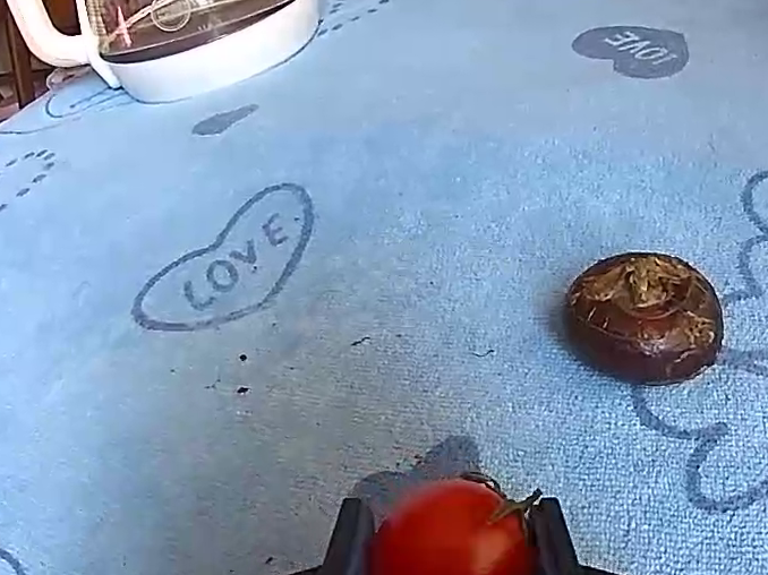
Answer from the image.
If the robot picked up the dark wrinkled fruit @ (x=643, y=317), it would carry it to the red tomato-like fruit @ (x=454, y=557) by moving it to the left in the frame.
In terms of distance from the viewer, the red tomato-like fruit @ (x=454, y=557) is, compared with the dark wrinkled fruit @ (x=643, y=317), closer.
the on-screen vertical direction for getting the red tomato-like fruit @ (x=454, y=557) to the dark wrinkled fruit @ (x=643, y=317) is up
